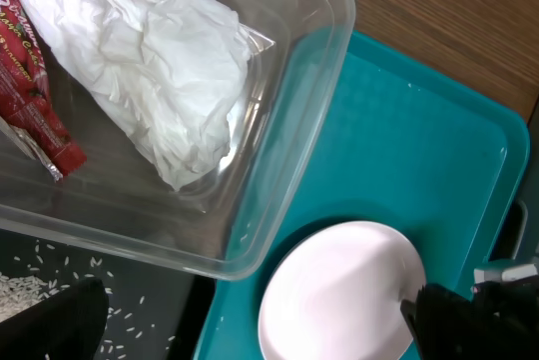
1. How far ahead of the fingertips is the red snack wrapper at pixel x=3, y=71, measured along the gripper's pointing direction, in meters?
0.135 m ahead.
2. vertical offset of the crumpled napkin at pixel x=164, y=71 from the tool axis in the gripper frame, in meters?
It's 0.042 m up.
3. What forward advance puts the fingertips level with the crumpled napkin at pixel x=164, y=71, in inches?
Roughly 6.2 in ahead of the tips.
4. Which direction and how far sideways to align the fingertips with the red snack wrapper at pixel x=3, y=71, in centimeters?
15.9 cm to the left.
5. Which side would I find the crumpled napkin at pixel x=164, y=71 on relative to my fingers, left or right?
Hmm, left.
